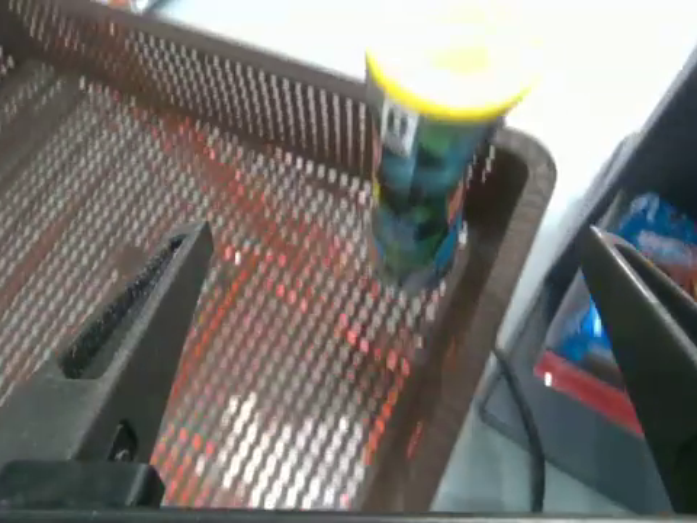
Between point (312,398) and the can located at (433,160), the distance is 0.199 m.
From where the picture was taken, the can located at (433,160) is about 0.195 m away.
From where the picture was taken, point (305,244) is about 0.371 m away.
